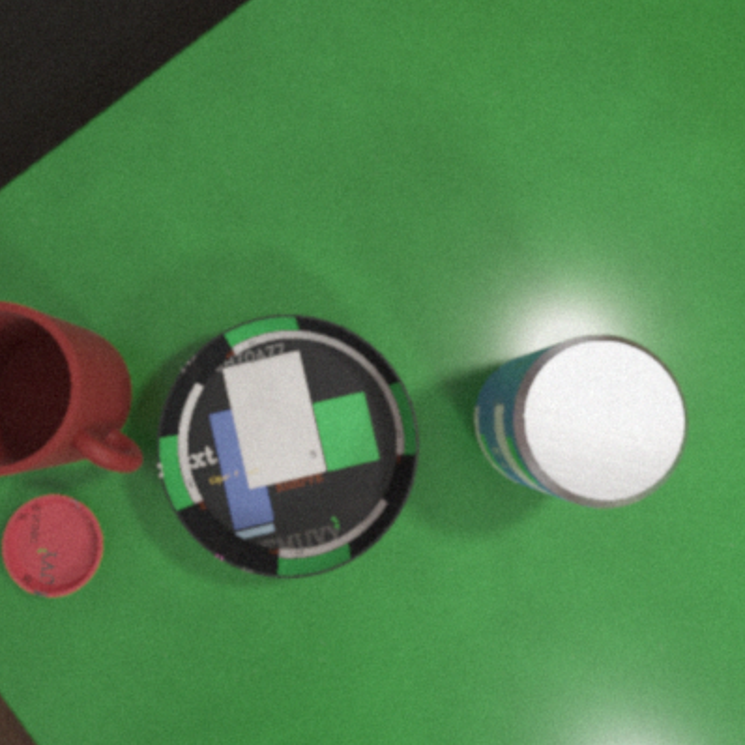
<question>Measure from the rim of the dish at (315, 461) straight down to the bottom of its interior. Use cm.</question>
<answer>3.3 centimeters</answer>
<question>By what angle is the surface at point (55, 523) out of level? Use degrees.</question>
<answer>0°</answer>
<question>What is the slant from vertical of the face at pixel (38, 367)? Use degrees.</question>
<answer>90°</answer>
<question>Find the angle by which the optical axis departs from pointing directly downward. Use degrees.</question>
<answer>4°</answer>
